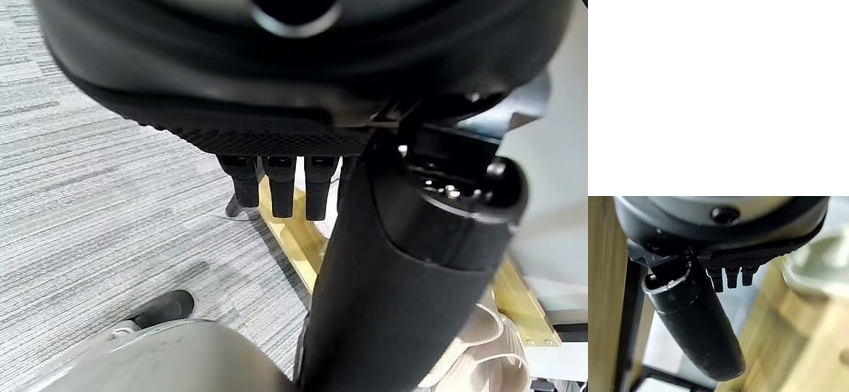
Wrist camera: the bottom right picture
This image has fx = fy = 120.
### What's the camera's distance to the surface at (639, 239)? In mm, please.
I'd say 51 millimetres.

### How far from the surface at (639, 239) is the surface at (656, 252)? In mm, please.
That's roughly 8 millimetres.

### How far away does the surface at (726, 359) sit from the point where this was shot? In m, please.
The depth is 0.084 metres.

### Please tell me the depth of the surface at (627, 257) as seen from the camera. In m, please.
Depth: 0.189 metres.

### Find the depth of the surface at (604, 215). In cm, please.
Maybe 14.3 centimetres.

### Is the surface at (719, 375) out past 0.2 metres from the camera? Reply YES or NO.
NO

